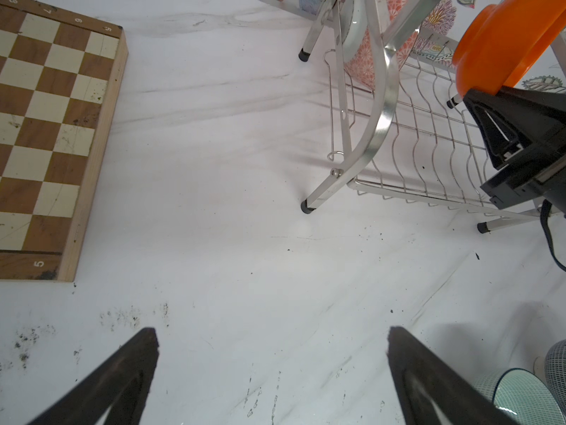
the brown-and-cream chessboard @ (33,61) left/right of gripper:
left
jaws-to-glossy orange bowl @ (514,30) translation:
right 20 cm, up 12 cm, forward 17 cm
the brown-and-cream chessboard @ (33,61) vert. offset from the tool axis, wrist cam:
up 10 cm
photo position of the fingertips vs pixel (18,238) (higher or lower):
lower
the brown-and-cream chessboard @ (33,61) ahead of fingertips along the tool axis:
18 cm
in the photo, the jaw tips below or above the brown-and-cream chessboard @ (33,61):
below
